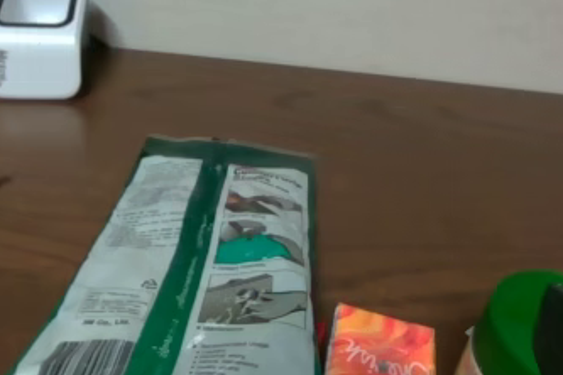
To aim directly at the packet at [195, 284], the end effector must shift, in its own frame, down.
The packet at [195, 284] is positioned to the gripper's left.
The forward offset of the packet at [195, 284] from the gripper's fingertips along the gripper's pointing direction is 15.6 cm.
